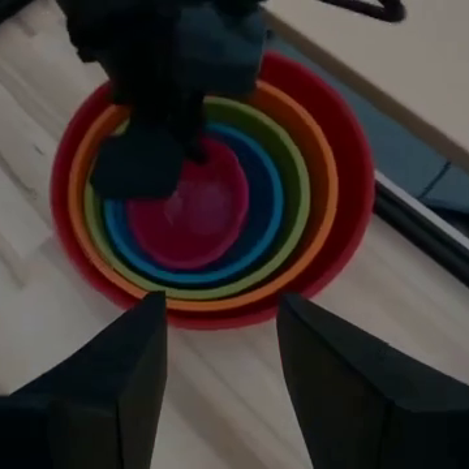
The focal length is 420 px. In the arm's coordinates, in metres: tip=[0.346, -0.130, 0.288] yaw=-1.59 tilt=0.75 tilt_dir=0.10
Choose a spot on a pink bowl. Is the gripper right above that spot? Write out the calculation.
Pink bowl: pixel (203, 215)
Going straight down, the gripper lands at: (230, 379)
Gap right in the image ≈ -0.017 m
Gap up in the image ≈ 0.142 m
Image right, in the arm's axes = (cos(yaw), sin(yaw)) = (cos(-1.59), sin(-1.59)) = (-0.019, -1.000)
Image up, in the arm's axes = (-sin(yaw), cos(yaw)) = (1.000, -0.019)
Move = gap right · image right + gap up · image up = -0.017 · (-0.019, -1.000) + 0.142 · (1.000, -0.019) = (0.142, 0.014) m
Goal = tip + move = (0.346, -0.130) + (0.142, 0.014) = (0.488, -0.116) m
Length of the move = √(0.142² + 0.014²) = 0.143 m
Lined up (within 0.02 m)? 0.143 ≥ 0.02, so no
